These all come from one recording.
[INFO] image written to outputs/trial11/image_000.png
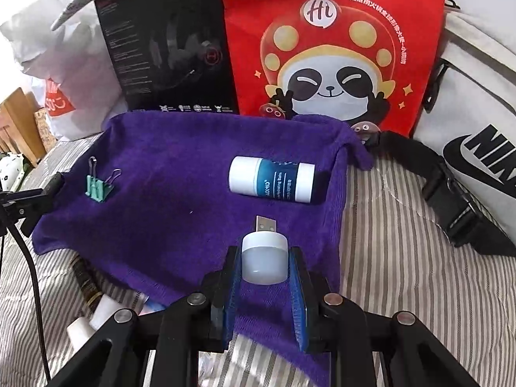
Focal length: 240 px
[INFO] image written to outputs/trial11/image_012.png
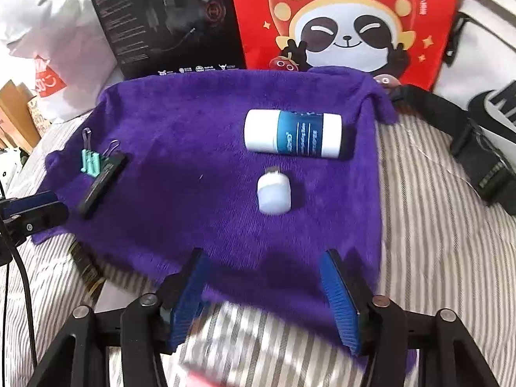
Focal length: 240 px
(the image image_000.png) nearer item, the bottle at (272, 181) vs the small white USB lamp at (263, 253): the small white USB lamp
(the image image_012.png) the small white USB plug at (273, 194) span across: 23 mm
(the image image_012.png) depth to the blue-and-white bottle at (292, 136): 175 mm
